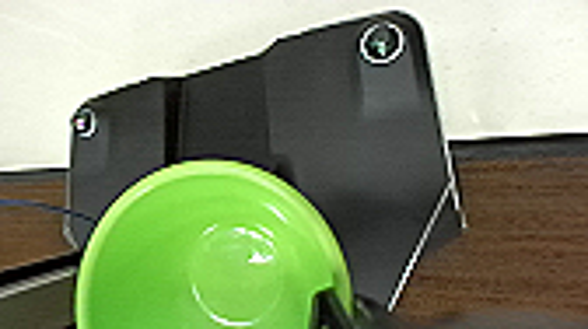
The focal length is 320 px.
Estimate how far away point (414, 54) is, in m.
0.40
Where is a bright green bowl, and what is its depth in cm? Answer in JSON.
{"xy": [211, 257], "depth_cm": 17.4}
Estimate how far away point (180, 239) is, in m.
0.17
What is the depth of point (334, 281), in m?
0.15
